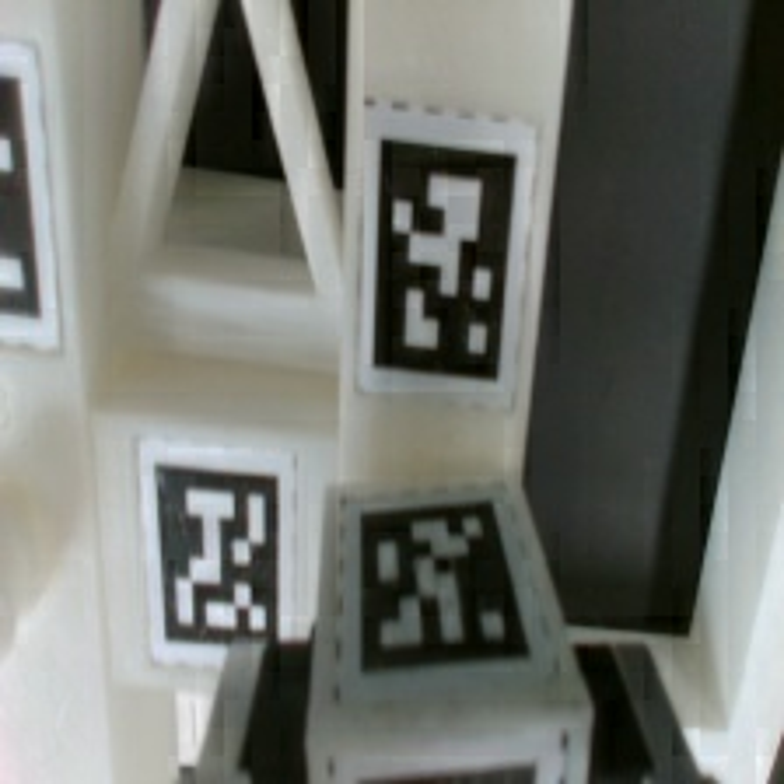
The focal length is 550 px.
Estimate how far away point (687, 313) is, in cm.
19.1
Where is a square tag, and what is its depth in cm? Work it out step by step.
Location: (446, 197)
Edge pixels: (364, 248), (524, 261)
Apparent span = √((524 − 364)² + (261 − 248)²) = 161 px
Physical span ≈ 2.8 cm
Distance from the camera = focal length × physical span ÷ apparent span = 550 × 2.8 ÷ 161 = 9.6 cm
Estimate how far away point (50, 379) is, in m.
0.117
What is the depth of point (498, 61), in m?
0.089
